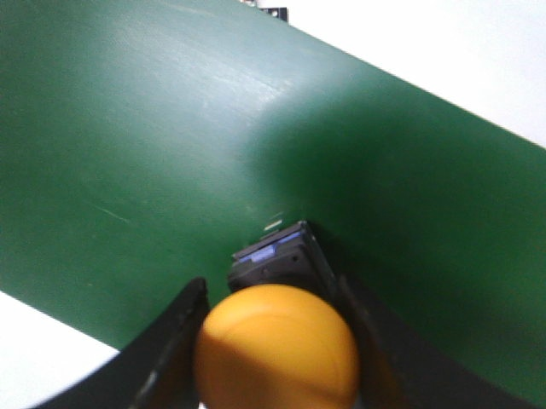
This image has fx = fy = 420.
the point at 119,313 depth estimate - 17.5 cm
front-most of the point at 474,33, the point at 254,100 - the point at 254,100
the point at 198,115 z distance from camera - 16.1 cm
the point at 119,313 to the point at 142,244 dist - 3.1 cm
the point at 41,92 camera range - 16.5 cm
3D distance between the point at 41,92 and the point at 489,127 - 17.0 cm
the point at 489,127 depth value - 15.4 cm
